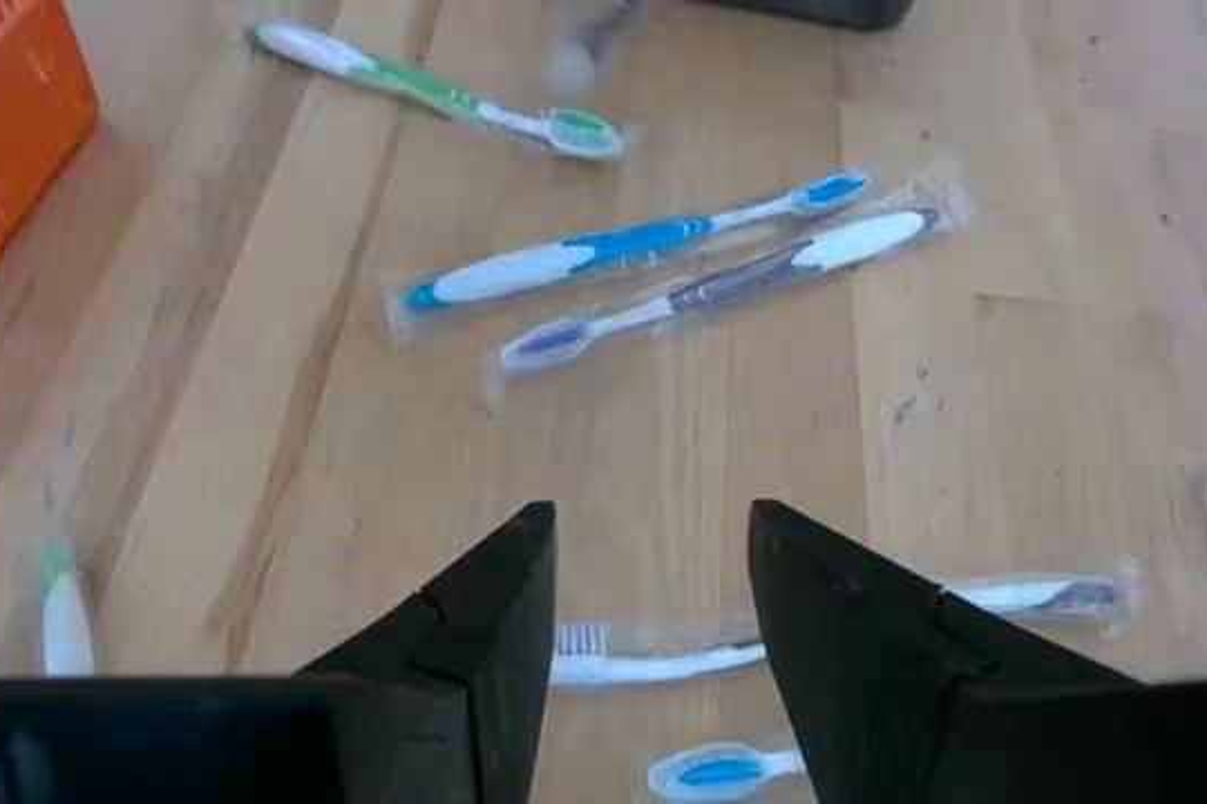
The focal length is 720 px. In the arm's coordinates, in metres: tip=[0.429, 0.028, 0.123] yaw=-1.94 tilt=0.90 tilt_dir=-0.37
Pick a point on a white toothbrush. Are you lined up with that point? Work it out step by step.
White toothbrush: at (649, 668)
Going straight down, the gripper lands at: (615, 674)
Gap right in the picture: about 0.010 m
Gap up in the picture: about 0.001 m
Picture right, in the arm's axes = (cos(yaw), sin(yaw)) = (cos(-1.94), sin(-1.94)) = (-0.361, -0.933)
Picture up, in the arm's axes = (-sin(yaw), cos(yaw)) = (0.933, -0.361)
Move = gap right * picture right + gap up * picture up = 0.010 * (-0.361, -0.933) + 0.001 * (0.933, -0.361) = (-0.003, -0.010) m
New position = tip + move = (0.429, 0.028) + (-0.003, -0.010) = (0.426, 0.018) m
Distance to move = sqrt((-0.003)^2 + (-0.010)^2) = 0.010 m
Lined up (within 0.02 m)? 0.010 < 0.02, so yes
